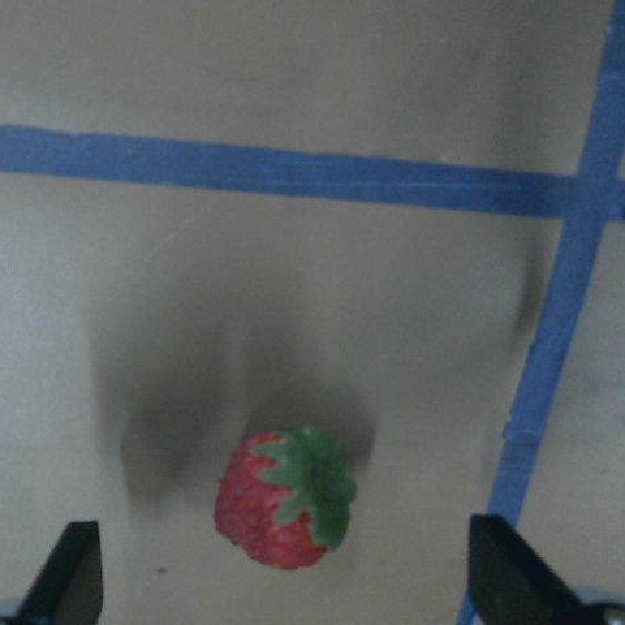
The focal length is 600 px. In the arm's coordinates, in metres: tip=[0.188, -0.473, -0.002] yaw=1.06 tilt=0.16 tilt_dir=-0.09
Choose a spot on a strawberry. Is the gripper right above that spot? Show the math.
Strawberry: at (287, 491)
Spot straight below the gripper: (279, 525)
Error right in the picture: about -0.001 m
Error up in the picture: about 0.027 m
Picture right, in the arm's axes = (cos(yaw), sin(yaw)) = (cos(1.06), sin(1.06)) = (0.489, 0.872)
Picture up, in the arm's axes = (-sin(yaw), cos(yaw)) = (-0.872, 0.489)
Move = error right * picture right + error up * picture up = -0.001 * (0.489, 0.872) + 0.027 * (-0.872, 0.489) = (-0.024, 0.012) m
Goal = tip + move = (0.188, -0.473) + (-0.024, 0.012) = (0.164, -0.461) m
Length of the move = sqrt((-0.024)^2 + 0.012^2) = 0.027 m
Lined up (within 0.02 m)? 0.027 >= 0.02, so no
